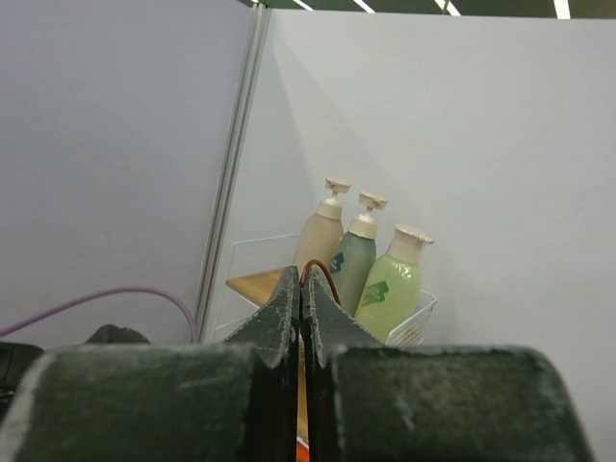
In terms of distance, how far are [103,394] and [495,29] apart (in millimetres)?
730

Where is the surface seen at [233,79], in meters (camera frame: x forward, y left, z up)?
(0.915, 0.178, 0.371)

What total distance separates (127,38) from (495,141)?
69.1 centimetres

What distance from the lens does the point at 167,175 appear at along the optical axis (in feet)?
2.865

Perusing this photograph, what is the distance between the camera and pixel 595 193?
0.525m

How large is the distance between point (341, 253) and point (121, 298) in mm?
591

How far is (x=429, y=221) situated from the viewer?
2.218 feet

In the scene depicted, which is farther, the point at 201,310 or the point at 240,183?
the point at 201,310

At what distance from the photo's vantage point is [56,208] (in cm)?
72.0

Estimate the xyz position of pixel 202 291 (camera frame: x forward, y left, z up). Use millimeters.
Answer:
(1065, 294, -169)

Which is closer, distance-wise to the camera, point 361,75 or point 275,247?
point 361,75

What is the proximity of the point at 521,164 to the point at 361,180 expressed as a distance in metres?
0.286

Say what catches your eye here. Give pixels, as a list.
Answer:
- wire (315, 262)

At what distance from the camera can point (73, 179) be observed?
0.725 metres

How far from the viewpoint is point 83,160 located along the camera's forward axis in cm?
72.6

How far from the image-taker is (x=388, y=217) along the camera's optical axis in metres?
0.726

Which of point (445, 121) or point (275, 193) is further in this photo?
point (275, 193)

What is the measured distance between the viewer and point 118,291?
0.880 m
